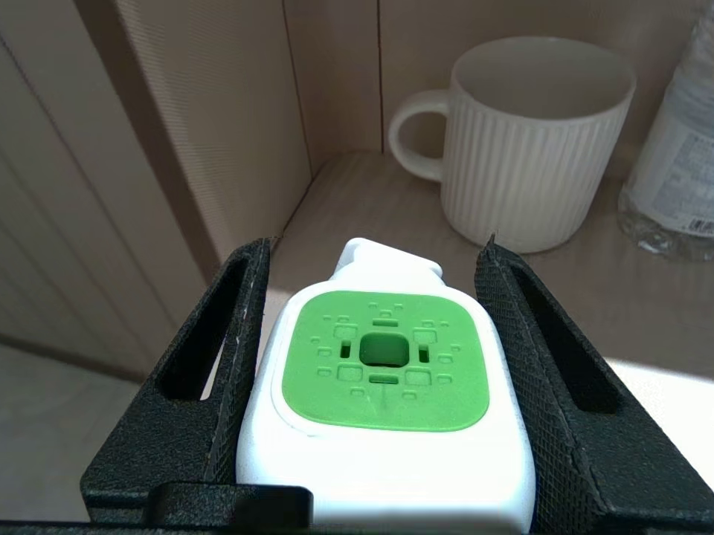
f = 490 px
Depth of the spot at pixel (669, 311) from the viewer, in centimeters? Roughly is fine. About 27cm.
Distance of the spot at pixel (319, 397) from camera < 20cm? Yes.
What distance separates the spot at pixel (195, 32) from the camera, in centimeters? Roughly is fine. About 21cm.
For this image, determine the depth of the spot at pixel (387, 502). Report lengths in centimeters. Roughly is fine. About 7cm.
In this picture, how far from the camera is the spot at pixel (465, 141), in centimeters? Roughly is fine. About 27cm.
